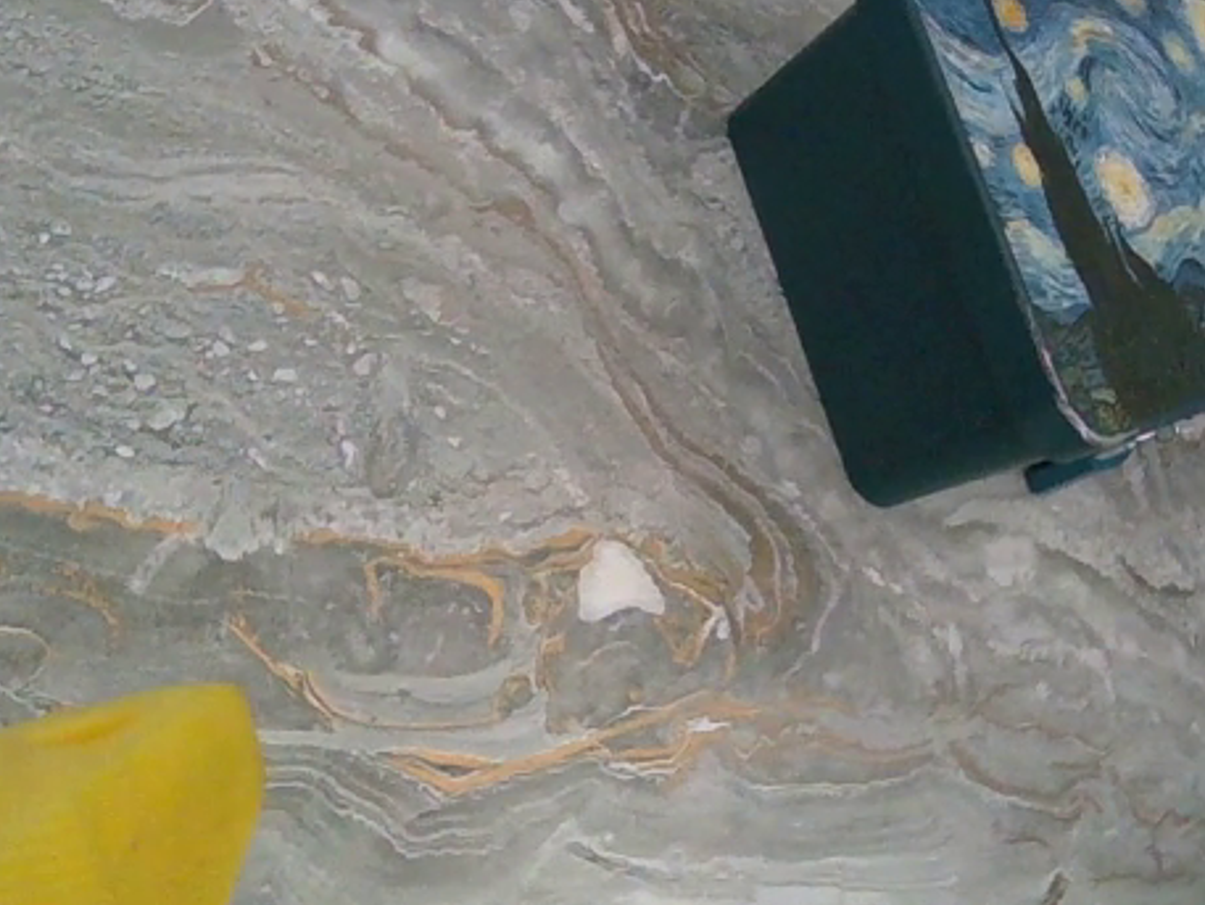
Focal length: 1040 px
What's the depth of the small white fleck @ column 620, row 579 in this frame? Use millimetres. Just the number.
231
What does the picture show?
A dark box with a swirling blue and yellow painting on one face sits on a grey, marble-patterned surface, with a yellow object at the lower left edge.
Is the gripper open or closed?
It's not clear, as only one yellow tip is in view.
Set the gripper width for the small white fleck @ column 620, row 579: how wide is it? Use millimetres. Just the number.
17
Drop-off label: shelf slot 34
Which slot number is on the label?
The label says slot 34.
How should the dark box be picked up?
Gently, by its opposite sides
